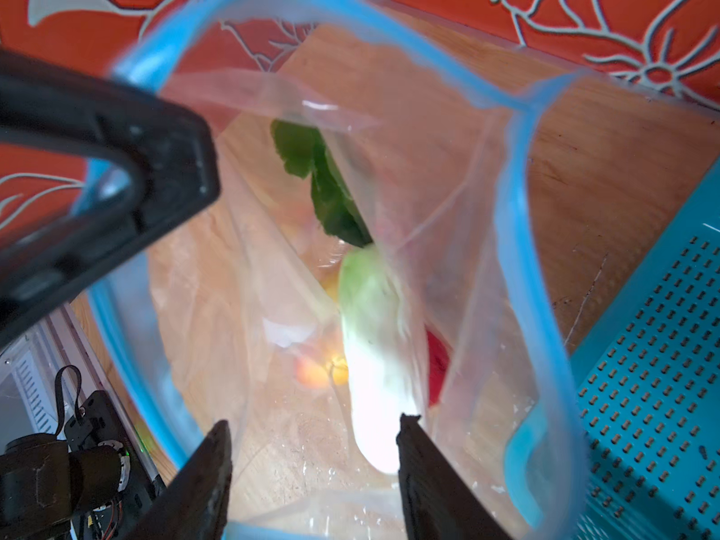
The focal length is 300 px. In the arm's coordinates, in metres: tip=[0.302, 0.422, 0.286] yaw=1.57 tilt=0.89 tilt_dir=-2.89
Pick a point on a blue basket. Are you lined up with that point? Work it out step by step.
Blue basket: pixel (666, 357)
Going straight down, the gripper lands at: (385, 403)
Gap right in the picture ~ 0.257 m
Gap up in the picture ~ 0.035 m
Picture right, in the arm's axes = (cos(yaw), sin(yaw)) = (cos(1.57), sin(1.57)) = (0.001, 1.000)
Picture up, in the arm's axes = (-sin(yaw), cos(yaw)) = (-1.000, 0.001)
Move = gap right * picture right + gap up * picture up = 0.257 * (0.001, 1.000) + 0.035 * (-1.000, 0.001) = (-0.035, 0.257) m
Goal = tip + move = (0.302, 0.422) + (-0.035, 0.257) = (0.267, 0.679) m
Distance to move = sqrt((-0.035)**2 + 0.257**2) = 0.259 m
Lined up (within 0.02 m)? 0.259 >= 0.02, so no
